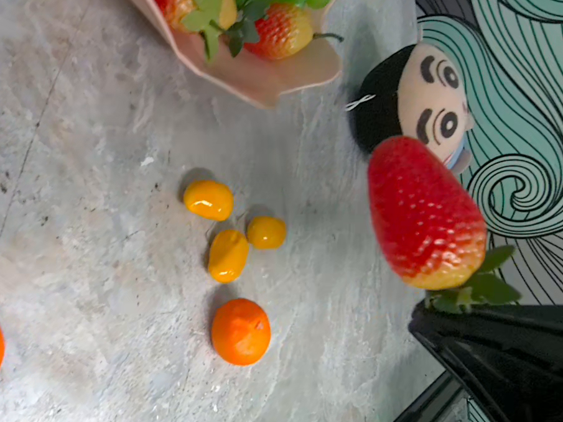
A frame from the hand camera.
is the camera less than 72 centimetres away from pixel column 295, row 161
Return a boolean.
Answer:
True
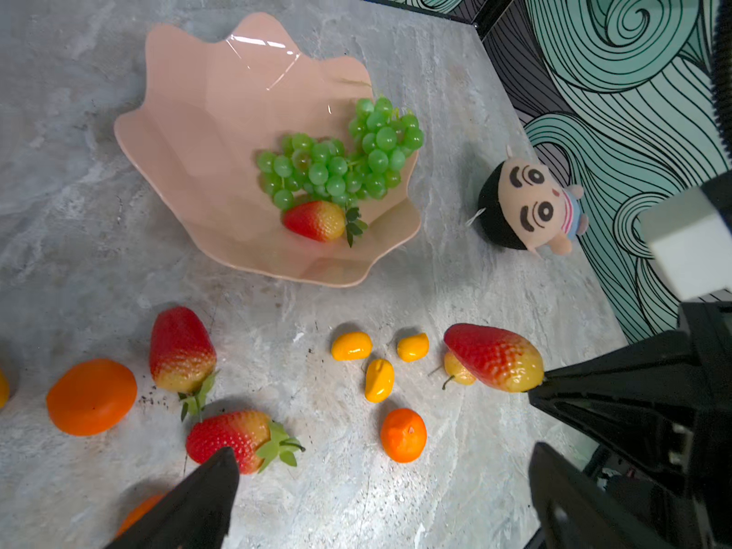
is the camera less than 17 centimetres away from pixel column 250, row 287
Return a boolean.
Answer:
False
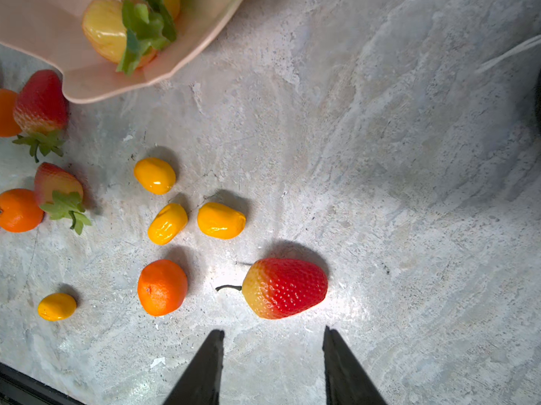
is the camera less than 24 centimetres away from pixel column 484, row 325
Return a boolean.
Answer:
True
